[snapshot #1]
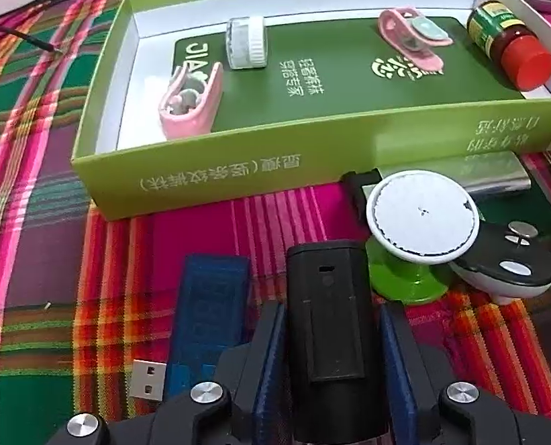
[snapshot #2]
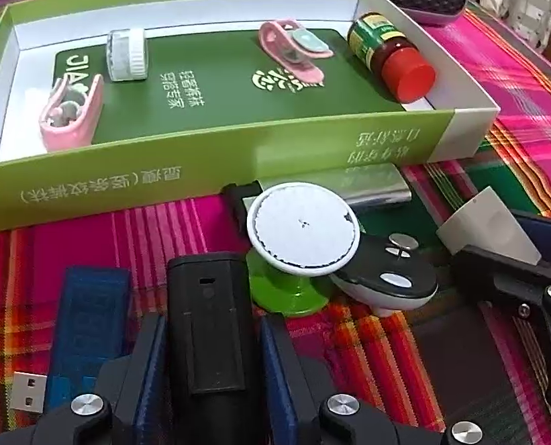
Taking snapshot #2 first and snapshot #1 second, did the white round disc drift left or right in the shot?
right
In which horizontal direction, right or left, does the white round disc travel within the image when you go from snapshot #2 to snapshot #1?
right
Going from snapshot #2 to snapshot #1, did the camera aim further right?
no
